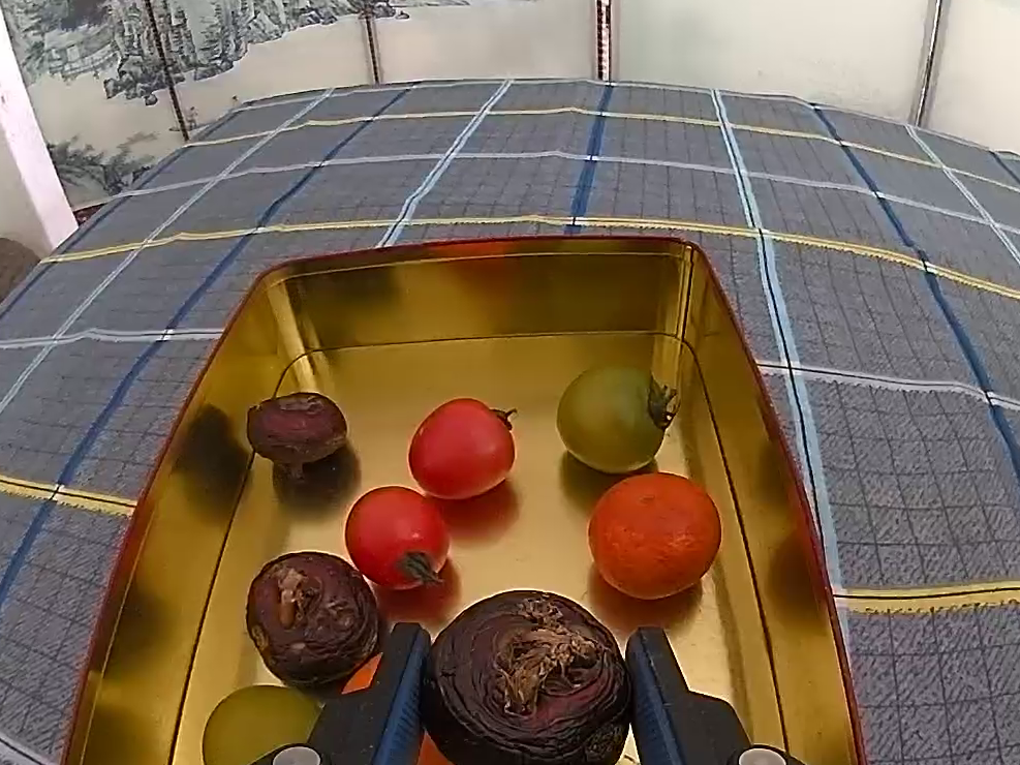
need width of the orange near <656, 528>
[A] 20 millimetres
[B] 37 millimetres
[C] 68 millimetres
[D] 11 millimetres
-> [B] 37 millimetres
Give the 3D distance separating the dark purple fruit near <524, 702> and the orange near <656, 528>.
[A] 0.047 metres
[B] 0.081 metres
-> [B] 0.081 metres
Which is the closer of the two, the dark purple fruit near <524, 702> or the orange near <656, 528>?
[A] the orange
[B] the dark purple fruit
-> [B] the dark purple fruit
